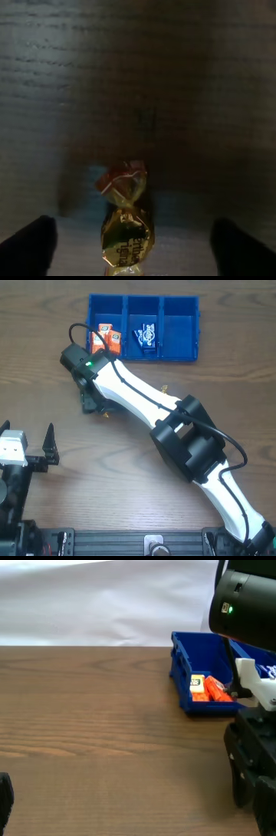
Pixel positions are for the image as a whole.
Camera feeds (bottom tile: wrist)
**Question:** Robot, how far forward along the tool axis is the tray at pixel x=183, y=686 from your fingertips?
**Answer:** Around 29.4 cm forward.

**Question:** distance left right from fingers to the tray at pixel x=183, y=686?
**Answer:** Looks like 6.8 cm right.

